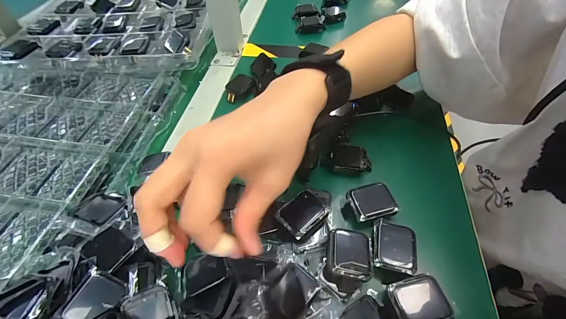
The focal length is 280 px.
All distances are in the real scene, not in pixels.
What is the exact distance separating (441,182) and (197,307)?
28.3 cm

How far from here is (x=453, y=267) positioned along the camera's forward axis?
277 millimetres

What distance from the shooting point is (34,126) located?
344mm

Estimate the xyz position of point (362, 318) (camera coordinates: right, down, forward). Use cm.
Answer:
(6.2, 12.3, 21.5)

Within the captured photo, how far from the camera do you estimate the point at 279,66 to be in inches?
17.55

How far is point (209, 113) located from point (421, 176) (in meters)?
0.28

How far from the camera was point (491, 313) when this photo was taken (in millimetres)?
241

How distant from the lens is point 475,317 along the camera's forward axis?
242 millimetres

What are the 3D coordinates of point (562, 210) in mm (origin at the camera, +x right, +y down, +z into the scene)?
(190, 35, 188)

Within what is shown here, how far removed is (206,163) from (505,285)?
0.29m

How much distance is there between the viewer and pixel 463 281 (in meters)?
0.27

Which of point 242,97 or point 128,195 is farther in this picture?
point 242,97

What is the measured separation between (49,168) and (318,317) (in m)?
0.32

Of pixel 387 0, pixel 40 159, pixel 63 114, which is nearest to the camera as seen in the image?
pixel 40 159

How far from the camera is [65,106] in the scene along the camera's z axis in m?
0.37

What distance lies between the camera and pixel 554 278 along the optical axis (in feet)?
0.63

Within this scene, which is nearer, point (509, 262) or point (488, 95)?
point (509, 262)

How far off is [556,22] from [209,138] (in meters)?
0.27

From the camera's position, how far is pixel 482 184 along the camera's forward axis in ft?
1.00

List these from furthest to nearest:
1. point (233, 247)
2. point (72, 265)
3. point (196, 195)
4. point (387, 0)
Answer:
point (387, 0) > point (72, 265) > point (233, 247) > point (196, 195)

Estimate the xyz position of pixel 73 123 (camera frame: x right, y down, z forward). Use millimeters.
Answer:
(-264, -45, 349)

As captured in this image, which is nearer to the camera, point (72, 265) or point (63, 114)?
point (72, 265)

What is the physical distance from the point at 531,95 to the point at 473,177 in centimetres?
9.9
